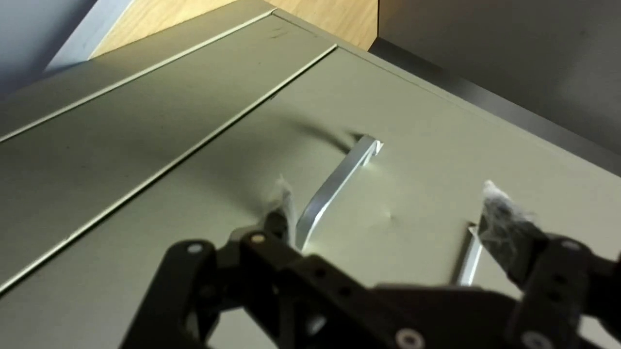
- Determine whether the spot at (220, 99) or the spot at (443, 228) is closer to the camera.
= spot at (443, 228)
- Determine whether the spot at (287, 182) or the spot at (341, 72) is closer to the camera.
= spot at (287, 182)
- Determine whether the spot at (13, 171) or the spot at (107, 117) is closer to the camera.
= spot at (13, 171)
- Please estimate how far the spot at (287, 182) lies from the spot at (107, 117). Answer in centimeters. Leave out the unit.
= 14.3
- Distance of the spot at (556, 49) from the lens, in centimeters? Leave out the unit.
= 69.5
